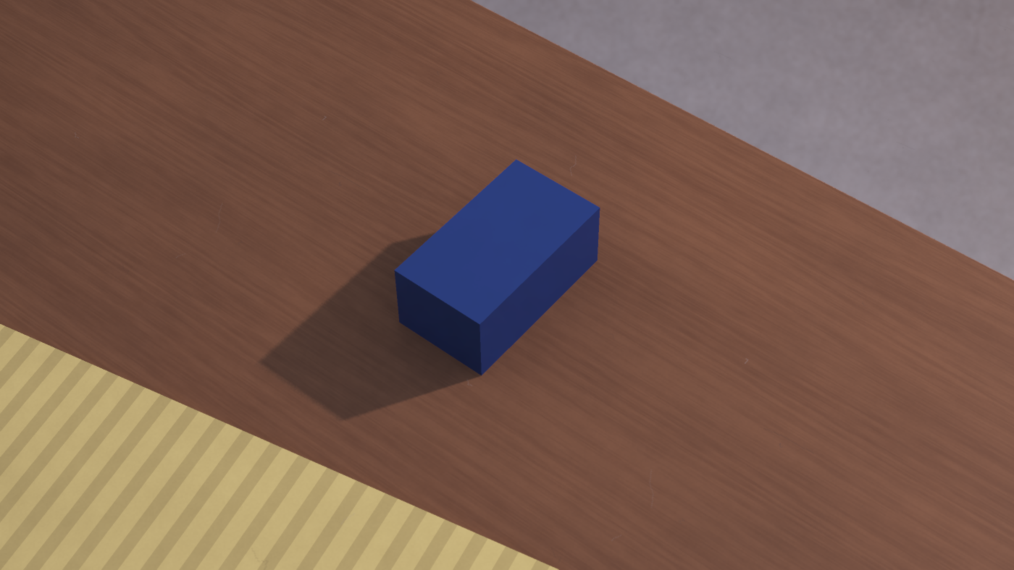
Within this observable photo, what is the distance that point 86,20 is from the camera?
2.023 ft

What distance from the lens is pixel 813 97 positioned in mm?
1620

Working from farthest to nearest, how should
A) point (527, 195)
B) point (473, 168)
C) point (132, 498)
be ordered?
point (473, 168) → point (527, 195) → point (132, 498)

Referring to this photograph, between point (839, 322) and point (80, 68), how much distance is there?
27.9 cm

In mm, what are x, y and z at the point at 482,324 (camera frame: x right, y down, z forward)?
(-7, 12, 496)

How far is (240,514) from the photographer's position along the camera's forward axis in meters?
0.480

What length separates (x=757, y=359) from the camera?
51.7cm

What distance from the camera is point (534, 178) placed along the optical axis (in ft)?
1.741

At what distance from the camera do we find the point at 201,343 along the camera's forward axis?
1.714 ft

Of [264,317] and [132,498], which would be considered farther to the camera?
[264,317]

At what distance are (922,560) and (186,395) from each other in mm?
219

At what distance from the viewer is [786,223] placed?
0.551 m

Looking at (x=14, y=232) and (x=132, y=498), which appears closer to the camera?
(x=132, y=498)

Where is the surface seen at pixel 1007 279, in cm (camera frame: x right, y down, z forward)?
(15.8, -0.2, 53.6)

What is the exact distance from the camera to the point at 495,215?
0.521m

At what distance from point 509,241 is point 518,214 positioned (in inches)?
0.44

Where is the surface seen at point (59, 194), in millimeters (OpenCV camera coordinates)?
(-148, -30, 562)

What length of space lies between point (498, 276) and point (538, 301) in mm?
21

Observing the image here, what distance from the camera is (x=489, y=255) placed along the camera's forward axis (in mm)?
511

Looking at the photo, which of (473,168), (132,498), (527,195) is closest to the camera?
(132,498)

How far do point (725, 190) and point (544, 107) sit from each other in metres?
0.071

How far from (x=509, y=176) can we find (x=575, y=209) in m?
0.025
